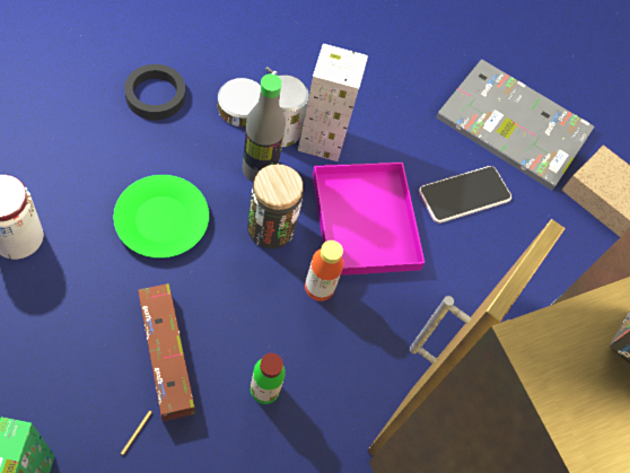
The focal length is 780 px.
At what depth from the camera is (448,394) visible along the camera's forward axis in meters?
0.771

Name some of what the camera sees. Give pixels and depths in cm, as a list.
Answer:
- phone [464, 194]: 132.5 cm
- can [237, 101]: 132.0 cm
- box [331, 102]: 119.7 cm
- plate [160, 216]: 123.5 cm

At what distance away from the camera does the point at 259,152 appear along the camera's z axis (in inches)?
47.65

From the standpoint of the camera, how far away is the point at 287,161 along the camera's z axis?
1.319m

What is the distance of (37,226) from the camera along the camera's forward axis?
3.775 ft

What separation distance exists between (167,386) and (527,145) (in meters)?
0.747

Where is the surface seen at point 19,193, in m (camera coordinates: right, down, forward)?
(-0.414, -0.060, 1.080)

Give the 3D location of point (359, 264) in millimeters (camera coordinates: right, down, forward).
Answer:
(70, 44, 1244)

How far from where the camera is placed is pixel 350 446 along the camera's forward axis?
1115 mm

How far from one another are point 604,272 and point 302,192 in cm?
42.7

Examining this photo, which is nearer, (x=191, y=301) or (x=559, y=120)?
(x=191, y=301)

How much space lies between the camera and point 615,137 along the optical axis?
1436mm

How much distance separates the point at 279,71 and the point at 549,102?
495 mm

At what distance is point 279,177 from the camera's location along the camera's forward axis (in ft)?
3.733

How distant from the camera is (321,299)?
120.6 cm

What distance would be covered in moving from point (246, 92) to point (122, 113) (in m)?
0.216
